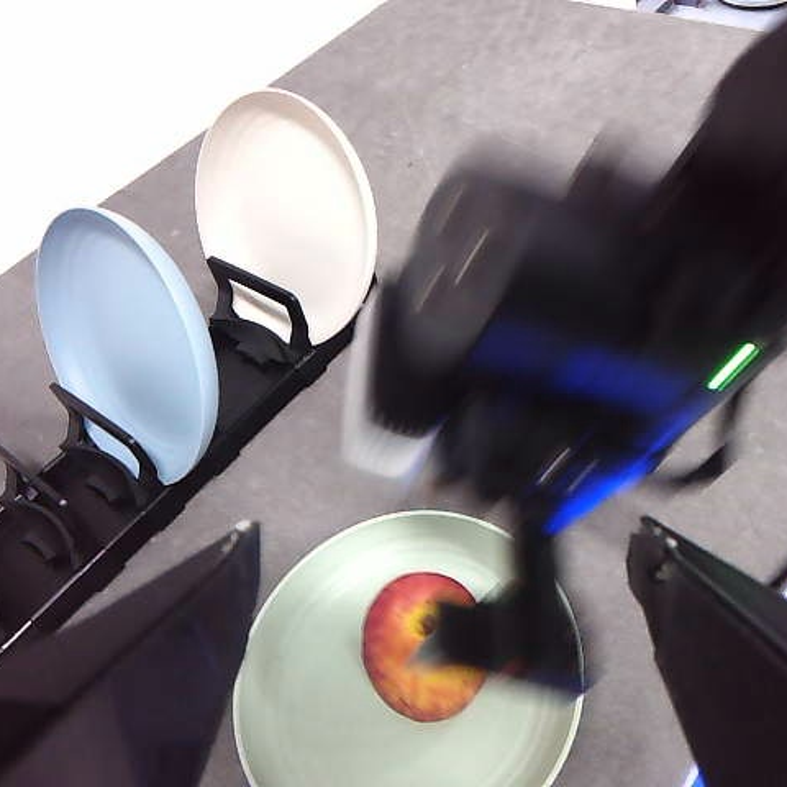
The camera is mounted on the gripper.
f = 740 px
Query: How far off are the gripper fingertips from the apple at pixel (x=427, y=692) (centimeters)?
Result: 31.4 centimeters
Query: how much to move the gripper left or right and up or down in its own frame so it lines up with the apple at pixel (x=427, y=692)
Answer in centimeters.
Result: left 1.2 centimeters, down 22.8 centimeters
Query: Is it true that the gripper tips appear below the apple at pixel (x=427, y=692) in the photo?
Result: no
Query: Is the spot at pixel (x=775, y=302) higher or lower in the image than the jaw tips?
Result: higher
